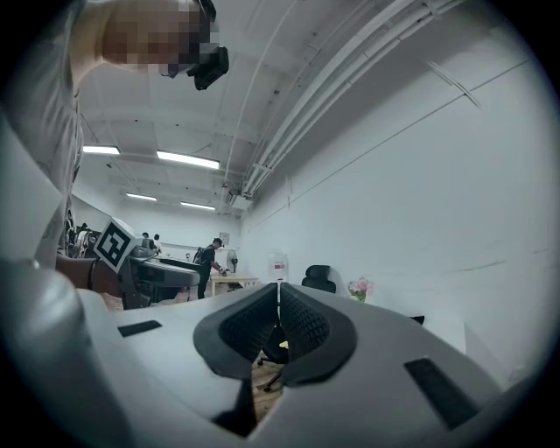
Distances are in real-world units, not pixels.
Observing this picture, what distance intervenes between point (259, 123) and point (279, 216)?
197.3 cm

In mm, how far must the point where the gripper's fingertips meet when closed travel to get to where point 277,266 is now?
2010

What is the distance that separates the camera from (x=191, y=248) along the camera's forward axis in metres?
4.81

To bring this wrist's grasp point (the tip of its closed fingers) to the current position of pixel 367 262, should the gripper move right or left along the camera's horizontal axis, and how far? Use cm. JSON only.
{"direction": "right", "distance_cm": 72.9}

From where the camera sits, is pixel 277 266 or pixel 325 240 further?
pixel 277 266

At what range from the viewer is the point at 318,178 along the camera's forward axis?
5.459ft

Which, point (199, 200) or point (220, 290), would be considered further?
point (199, 200)

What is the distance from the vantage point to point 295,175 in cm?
221.7

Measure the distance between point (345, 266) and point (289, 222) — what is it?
123.0 centimetres

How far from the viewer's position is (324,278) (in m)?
1.24

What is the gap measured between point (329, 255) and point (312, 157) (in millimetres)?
1393

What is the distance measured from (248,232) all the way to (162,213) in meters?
3.91

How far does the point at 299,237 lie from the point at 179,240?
5.27 metres

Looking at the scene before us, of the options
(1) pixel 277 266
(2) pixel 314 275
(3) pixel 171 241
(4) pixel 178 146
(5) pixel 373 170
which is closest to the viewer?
(5) pixel 373 170

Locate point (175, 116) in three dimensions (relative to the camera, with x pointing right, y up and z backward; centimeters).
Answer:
(-210.7, 209.0, -178.9)

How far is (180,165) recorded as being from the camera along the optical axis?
3044 millimetres

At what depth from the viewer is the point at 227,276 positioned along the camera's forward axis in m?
2.84

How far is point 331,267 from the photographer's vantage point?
1.30m

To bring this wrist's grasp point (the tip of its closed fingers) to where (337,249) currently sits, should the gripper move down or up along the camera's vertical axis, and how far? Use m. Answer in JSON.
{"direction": "down", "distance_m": 0.238}

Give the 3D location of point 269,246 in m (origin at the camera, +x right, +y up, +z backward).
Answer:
(-0.240, -0.539, -2.817)

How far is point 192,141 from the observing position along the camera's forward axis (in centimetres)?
244.9

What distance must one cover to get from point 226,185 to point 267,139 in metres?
1.43

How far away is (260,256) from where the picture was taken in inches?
128.15

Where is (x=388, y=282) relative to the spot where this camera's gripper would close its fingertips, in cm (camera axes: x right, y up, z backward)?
(80.6, -40.1, -67.0)

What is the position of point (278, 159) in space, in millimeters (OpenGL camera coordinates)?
(-39, 1007, -2038)

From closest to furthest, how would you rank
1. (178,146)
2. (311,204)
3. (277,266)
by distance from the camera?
(311,204) → (277,266) → (178,146)

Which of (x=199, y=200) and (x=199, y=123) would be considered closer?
(x=199, y=123)
